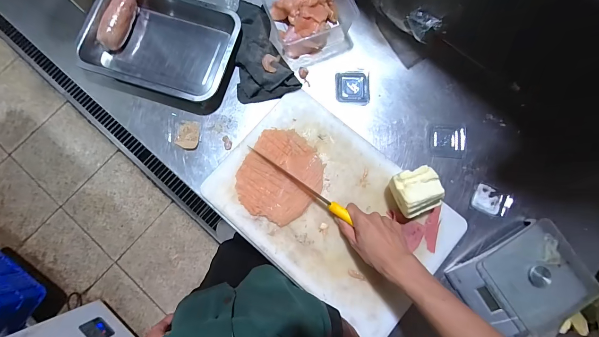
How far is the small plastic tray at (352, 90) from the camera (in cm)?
58.5
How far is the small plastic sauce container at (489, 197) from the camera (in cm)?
54.0
